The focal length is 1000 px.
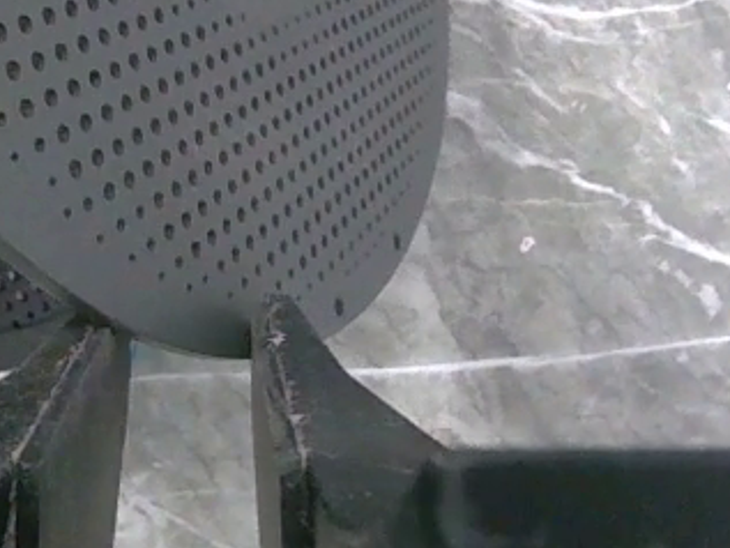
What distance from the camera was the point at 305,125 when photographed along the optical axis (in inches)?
6.81

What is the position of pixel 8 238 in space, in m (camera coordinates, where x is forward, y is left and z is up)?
(0.111, 0.041, 0.004)

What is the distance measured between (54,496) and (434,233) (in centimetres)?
21.6

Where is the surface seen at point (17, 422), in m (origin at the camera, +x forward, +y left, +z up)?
(0.092, 0.033, -0.014)

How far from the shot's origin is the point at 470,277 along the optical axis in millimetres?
298

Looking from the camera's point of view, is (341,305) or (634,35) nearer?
(341,305)

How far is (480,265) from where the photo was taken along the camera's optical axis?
0.979 ft

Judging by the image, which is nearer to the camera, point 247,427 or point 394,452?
point 394,452

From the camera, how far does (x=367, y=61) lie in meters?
0.198

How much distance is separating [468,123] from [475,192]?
0.020 meters

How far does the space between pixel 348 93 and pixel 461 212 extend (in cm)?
11.4

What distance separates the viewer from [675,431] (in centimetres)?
30.7

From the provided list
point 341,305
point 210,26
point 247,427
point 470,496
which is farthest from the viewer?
point 247,427

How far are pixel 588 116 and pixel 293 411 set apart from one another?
22.2cm

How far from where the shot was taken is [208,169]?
0.484 feet

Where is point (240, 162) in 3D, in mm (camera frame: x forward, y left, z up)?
(154, 20, 17)

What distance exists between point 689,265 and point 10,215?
23.4 cm

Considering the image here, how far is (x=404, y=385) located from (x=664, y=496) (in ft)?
0.868

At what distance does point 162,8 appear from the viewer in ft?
0.462

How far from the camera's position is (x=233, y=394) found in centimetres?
29.4

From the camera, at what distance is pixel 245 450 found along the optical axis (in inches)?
11.62

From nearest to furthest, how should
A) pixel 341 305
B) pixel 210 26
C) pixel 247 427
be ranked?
pixel 210 26
pixel 341 305
pixel 247 427

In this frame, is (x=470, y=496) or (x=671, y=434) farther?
(x=671, y=434)
